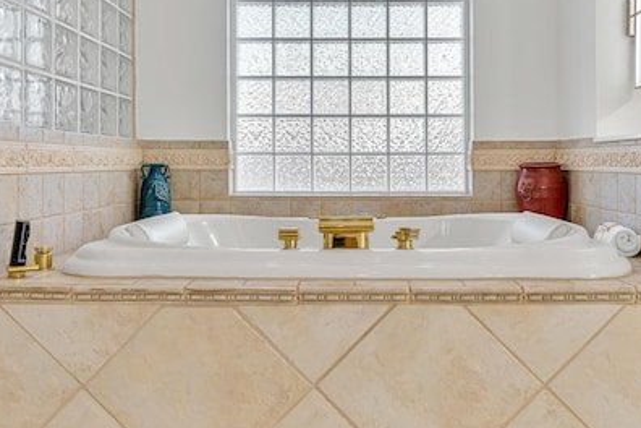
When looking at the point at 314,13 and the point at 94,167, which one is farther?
the point at 314,13

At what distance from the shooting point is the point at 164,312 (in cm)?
159

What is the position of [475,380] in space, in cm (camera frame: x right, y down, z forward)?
(36, 38, 156)

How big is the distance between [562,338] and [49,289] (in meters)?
1.20

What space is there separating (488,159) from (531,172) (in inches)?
8.5

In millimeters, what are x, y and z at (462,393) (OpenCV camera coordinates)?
(330, 415, 1564)

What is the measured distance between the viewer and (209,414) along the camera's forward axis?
159 cm

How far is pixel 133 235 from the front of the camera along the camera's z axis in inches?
83.4

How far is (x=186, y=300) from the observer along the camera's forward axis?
158 cm

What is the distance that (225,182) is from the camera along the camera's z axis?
2.85m

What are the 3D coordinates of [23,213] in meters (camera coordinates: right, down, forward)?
(-0.82, 0.00, 1.88)

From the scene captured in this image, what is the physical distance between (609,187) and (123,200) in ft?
5.94

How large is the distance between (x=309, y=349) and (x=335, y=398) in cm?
13

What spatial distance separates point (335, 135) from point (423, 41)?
1.82ft

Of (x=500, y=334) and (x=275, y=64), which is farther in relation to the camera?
(x=275, y=64)

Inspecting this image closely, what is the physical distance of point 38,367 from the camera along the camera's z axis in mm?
1610

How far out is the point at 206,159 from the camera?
2836 millimetres

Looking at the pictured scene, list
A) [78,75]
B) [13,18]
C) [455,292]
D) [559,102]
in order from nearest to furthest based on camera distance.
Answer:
[455,292], [13,18], [78,75], [559,102]

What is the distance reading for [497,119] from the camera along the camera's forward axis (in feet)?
9.11

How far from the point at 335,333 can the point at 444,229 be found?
1173mm

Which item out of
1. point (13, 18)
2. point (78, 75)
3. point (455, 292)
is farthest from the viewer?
point (78, 75)

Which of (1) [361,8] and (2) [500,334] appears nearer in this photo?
(2) [500,334]

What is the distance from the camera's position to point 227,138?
283 centimetres
